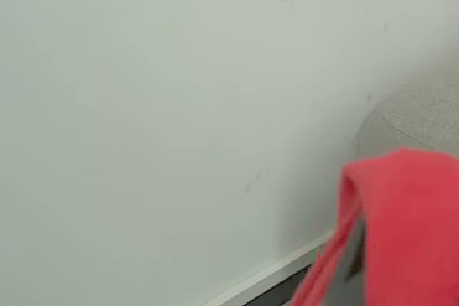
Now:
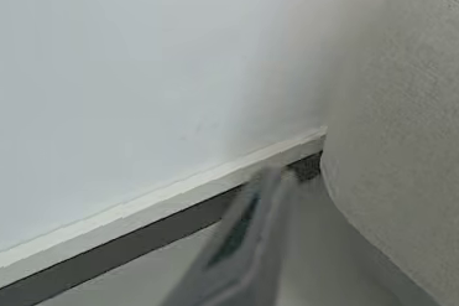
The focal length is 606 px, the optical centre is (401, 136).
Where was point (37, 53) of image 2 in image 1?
[147, 232]
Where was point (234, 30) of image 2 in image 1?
[274, 186]
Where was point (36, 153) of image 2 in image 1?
[153, 295]
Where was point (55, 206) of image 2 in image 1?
out of view
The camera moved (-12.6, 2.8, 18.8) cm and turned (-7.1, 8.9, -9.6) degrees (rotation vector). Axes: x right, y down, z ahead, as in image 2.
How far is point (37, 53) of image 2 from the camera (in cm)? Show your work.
In image 1: (147, 232)
Lens distortion: too large to triangulate
Depth: about 41.5 cm
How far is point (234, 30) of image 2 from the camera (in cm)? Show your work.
In image 1: (274, 186)
Lens distortion: small
Without the rotation = (274, 186) rotated by (7.1, -8.9, 9.6) degrees = (171, 81)
Parallax in x = 171 - 234 = -63 px
Pixels from centre = 171 - 401 = -230 px
Depth = (focal length * move right - pixels from centre * move ahead) / parallax = (606 * (-12.6) - (-230) * 18.8) / (-63) = (-7635.6 - (-4324)) / (-63) = -3311.6 / (-63) = 52.6 cm
